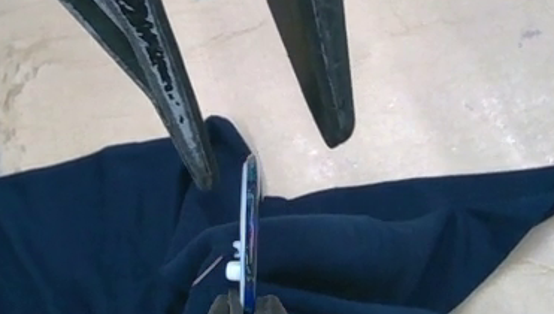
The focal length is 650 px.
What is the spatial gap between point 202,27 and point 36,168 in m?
0.15

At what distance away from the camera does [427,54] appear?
1.356 feet

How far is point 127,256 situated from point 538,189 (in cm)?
23.8

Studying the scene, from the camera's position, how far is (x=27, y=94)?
48.3 centimetres

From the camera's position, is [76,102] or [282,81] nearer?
[282,81]

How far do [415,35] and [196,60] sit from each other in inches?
5.99

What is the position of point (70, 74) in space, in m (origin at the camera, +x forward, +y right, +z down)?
(0.482, -0.156, -0.062)

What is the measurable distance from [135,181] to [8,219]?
0.293 ft

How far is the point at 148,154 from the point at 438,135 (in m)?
0.18

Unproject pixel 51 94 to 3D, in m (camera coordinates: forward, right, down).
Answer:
(0.477, -0.168, -0.046)

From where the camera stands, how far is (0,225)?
1.381 ft

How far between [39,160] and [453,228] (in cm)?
28.2

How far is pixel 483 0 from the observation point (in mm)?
422

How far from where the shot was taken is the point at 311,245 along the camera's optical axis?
0.27 meters

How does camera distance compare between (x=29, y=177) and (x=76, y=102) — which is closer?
(x=29, y=177)

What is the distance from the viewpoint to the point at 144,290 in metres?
0.38

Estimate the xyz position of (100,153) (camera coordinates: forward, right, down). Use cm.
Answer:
(43.2, -11.9, -0.3)

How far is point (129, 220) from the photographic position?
40.4 cm

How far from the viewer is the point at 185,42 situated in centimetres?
46.8

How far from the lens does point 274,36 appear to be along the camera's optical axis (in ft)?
1.48
